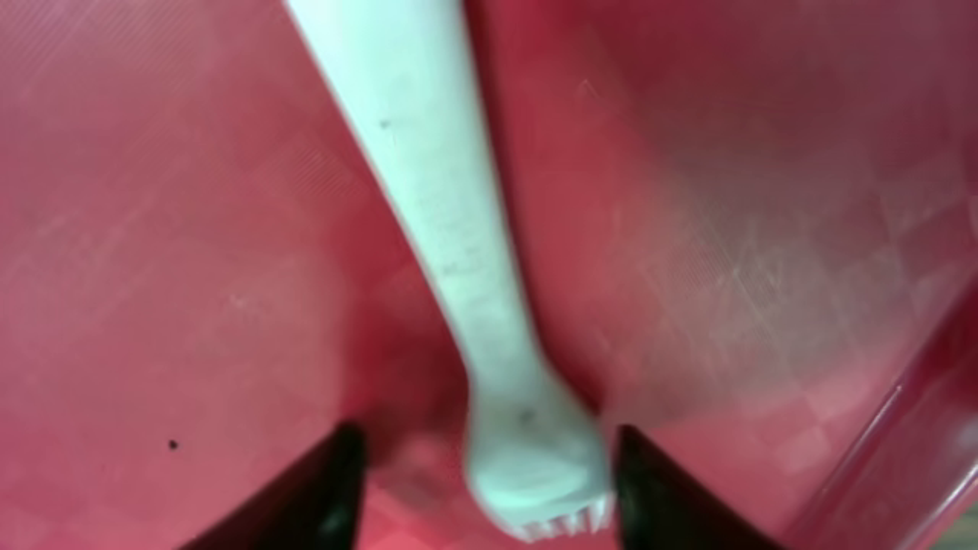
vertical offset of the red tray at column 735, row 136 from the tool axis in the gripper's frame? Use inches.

It's 2.3 inches up in the gripper's frame.

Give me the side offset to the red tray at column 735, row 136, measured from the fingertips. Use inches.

1.5 inches right, more or less.

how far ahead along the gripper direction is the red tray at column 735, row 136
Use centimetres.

0.7 centimetres in the pointing direction.

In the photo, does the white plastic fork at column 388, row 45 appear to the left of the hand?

Yes.

